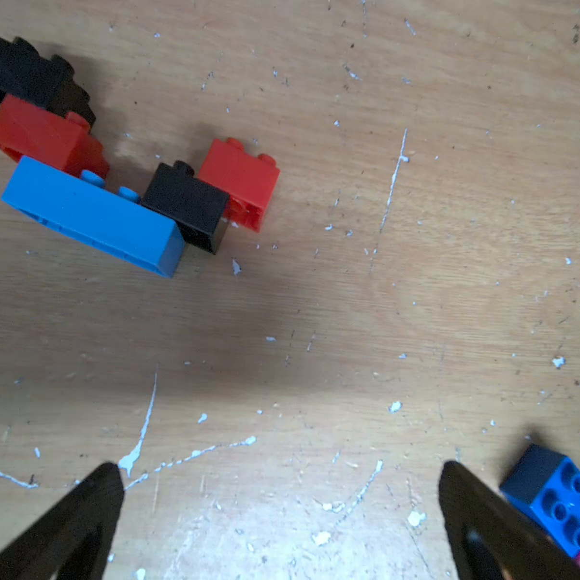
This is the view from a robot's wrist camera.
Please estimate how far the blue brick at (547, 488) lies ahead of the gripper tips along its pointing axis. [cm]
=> about 3.8 centimeters
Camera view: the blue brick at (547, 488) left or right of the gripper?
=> right
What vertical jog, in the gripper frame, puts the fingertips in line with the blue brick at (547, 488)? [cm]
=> 6.2 centimeters down
